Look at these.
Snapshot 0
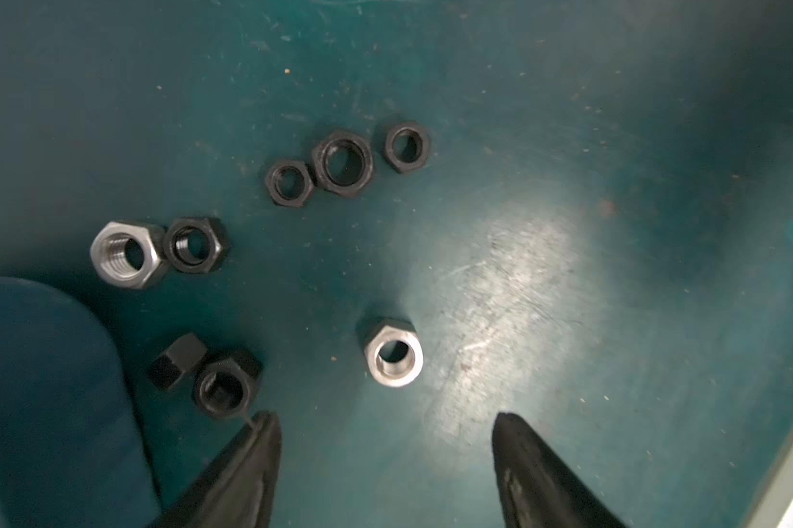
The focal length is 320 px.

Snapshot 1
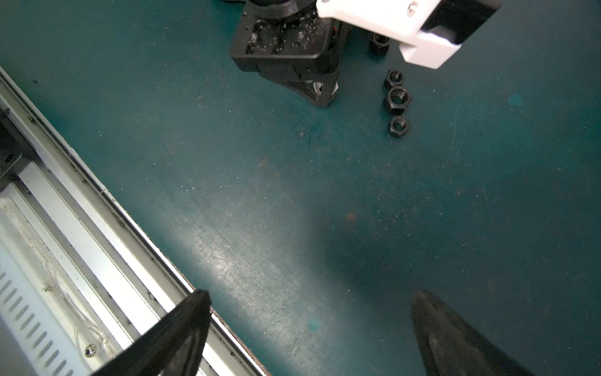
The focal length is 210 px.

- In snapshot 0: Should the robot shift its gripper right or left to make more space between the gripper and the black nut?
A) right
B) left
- A
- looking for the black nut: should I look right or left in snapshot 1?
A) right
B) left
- A
